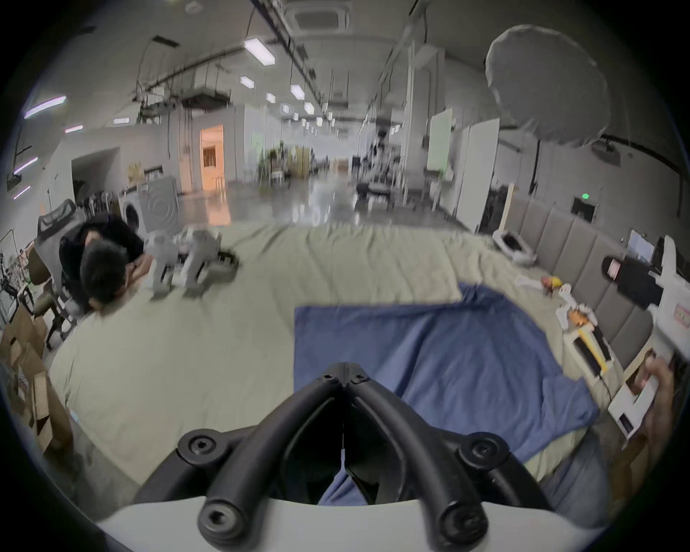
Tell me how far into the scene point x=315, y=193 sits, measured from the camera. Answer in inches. 174.8 inches
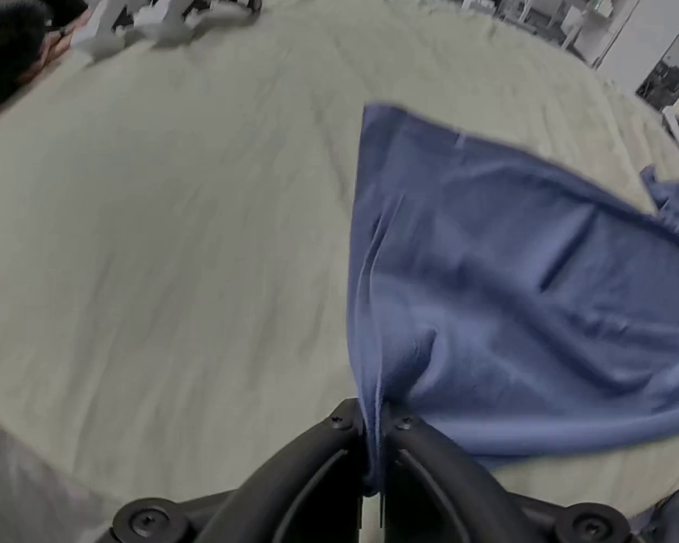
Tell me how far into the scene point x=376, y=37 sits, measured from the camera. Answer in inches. 16.0 inches
